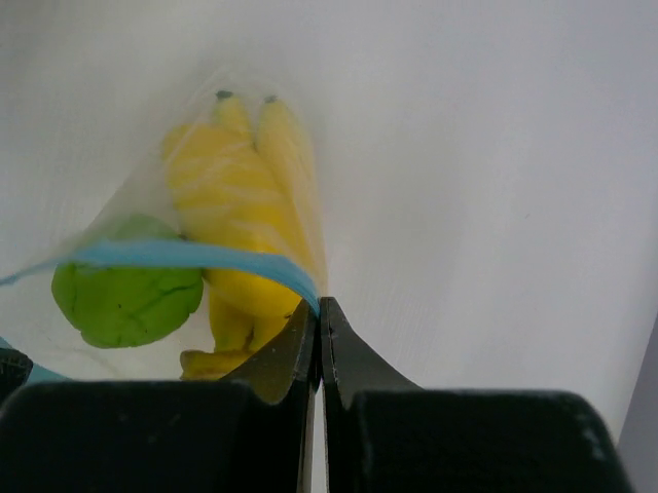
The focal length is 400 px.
Q1. Does the green fruit located at (123, 293) lie farther from the camera than the zip-top bag located at (144, 195)?
A1. No

Q2. Does the spot at (195, 400) lie farther from the camera than the spot at (98, 181)?
A2. No

Q3. Does the spot at (120, 184) lie farther from the camera than the spot at (475, 21)?
A3. No

Q4. How far is the spot at (108, 121) from where the picture was taken? In metres, please.
A4. Roughly 0.262 metres

Q5. Camera distance of the spot at (282, 123)? In metres, please.
A5. Roughly 0.295 metres

Q6. Could you estimate how far the spot at (64, 157) is from the camera? In metres, please.
A6. Roughly 0.256 metres

Q7. What is the Euclidean distance between the spot at (108, 121) and the green fruit located at (123, 293)? In metres, please.
A7. Roughly 0.135 metres

